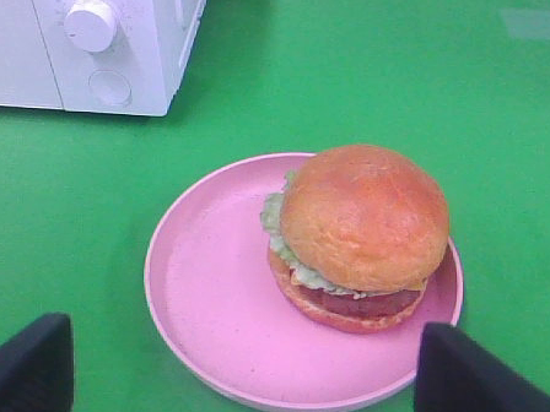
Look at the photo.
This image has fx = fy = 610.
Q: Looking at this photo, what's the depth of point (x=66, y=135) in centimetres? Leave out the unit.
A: 53.3
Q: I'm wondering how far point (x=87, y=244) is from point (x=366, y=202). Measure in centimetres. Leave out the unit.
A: 22.0
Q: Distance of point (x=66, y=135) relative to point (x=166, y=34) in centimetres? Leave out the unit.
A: 12.8
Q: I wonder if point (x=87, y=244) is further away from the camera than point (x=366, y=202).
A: yes
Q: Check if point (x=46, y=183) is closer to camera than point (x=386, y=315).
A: no
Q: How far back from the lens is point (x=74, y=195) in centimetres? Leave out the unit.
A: 48.7
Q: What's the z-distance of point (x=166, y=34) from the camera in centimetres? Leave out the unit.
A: 49.2
